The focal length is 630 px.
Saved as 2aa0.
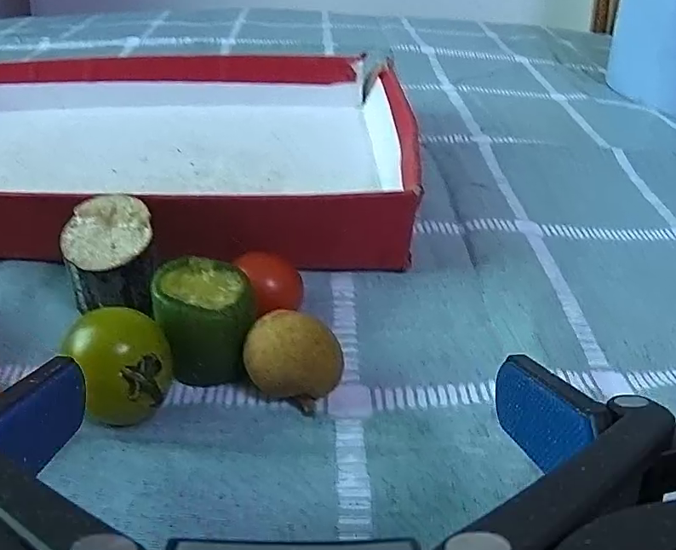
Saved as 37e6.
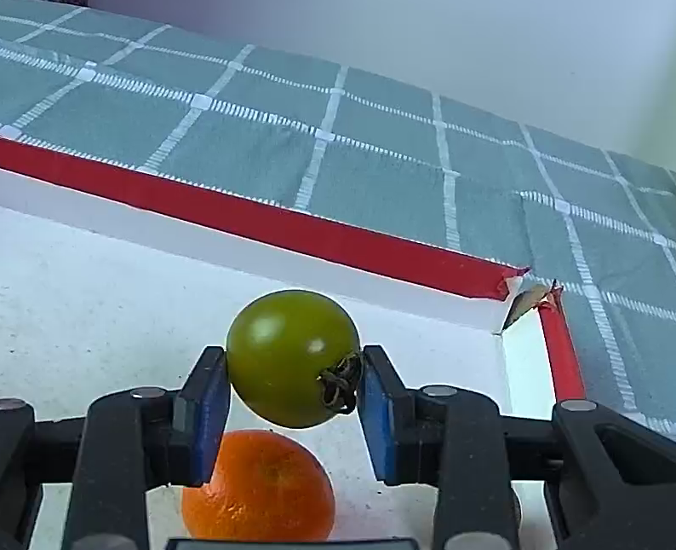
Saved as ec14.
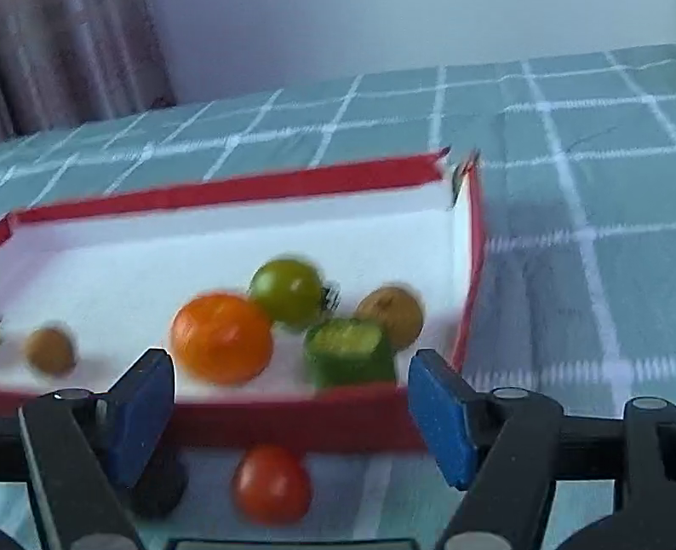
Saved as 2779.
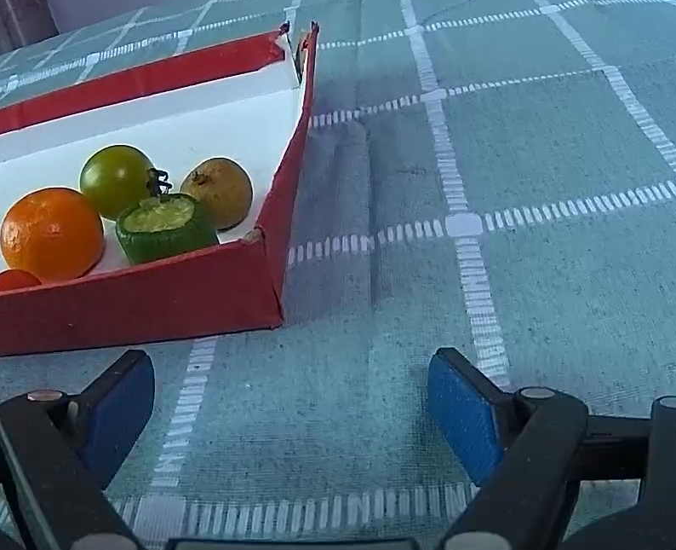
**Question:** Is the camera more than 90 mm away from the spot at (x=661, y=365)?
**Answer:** Yes

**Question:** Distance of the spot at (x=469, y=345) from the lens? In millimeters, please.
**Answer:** 179 mm or so.

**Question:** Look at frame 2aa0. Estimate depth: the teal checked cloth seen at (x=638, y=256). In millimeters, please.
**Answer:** About 276 mm.

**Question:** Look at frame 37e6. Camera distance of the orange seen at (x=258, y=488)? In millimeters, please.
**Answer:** Estimated at 167 mm.

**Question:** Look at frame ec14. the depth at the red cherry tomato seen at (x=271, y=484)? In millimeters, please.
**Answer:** It's roughly 194 mm from the lens.

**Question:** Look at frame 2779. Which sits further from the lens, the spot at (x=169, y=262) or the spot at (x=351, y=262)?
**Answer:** The spot at (x=351, y=262) is further away.

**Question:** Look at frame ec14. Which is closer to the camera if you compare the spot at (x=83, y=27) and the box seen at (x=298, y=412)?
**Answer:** The box seen at (x=298, y=412) sits closer.

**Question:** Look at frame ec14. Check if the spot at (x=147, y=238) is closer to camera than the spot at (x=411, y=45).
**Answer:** Yes

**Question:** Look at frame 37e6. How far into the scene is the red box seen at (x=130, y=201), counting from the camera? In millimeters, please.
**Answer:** Its depth is about 277 mm.

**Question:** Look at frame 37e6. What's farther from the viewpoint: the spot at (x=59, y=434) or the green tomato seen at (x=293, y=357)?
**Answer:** It would be the green tomato seen at (x=293, y=357).

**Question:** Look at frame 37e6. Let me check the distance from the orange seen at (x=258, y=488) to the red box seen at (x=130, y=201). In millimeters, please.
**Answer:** Just about 160 mm.

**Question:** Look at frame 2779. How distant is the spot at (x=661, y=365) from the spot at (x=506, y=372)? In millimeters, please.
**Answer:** They're about 43 mm apart.

